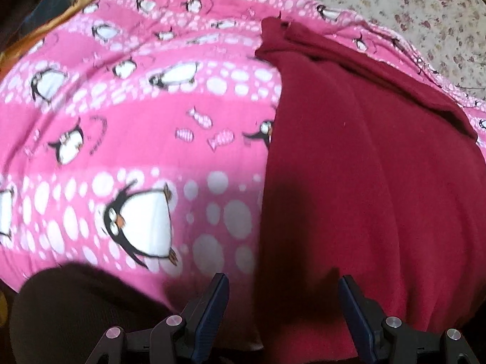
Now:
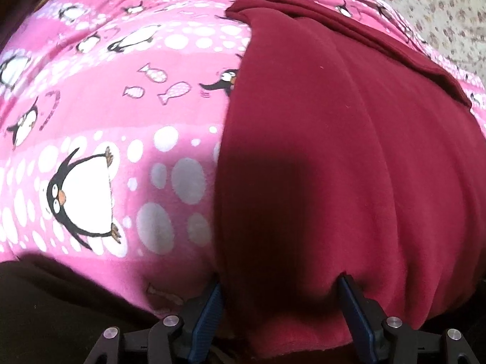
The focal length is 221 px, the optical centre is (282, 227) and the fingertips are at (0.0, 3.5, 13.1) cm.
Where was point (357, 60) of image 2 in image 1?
[372, 105]
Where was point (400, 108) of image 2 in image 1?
[409, 152]
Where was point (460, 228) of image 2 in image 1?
[460, 256]
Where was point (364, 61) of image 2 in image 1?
[378, 105]
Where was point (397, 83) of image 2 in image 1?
[408, 125]
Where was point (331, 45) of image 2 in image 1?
[349, 92]
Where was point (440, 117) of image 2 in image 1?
[446, 154]
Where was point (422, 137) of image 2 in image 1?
[427, 177]
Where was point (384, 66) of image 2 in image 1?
[397, 107]
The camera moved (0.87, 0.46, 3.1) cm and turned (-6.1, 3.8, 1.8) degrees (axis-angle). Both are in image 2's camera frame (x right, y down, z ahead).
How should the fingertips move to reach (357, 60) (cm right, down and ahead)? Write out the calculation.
In image 1: (372, 105)
Lens distortion: too large to triangulate
Estimated depth ≈ 14.7 cm
Right of the camera ≈ 6.8 cm
Down from the camera ≈ -14.9 cm
Offset = (right, down, depth) - fingertips = (6.8, -14.9, 14.7) - (0.0, 3.5, 13.1) = (6.8, -18.4, 1.6) cm
Between the fingers? no
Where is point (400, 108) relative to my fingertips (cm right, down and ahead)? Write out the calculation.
In image 1: (409, 152)
Lens distortion: too large to triangulate
Estimated depth ≈ 14.5 cm
Right of the camera ≈ 9.8 cm
Down from the camera ≈ -9.9 cm
Offset = (right, down, depth) - fingertips = (9.8, -9.9, 14.5) - (0.0, 3.5, 13.1) = (9.8, -13.4, 1.4) cm
Between the fingers? no
